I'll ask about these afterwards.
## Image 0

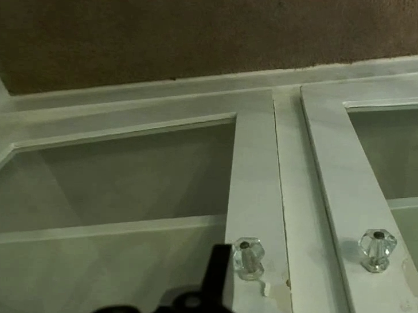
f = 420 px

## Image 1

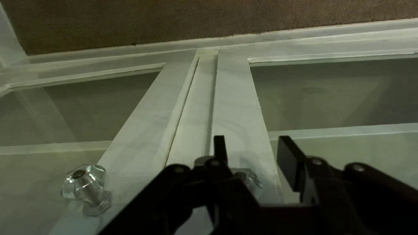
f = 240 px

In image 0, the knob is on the right.
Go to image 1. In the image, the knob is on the left.
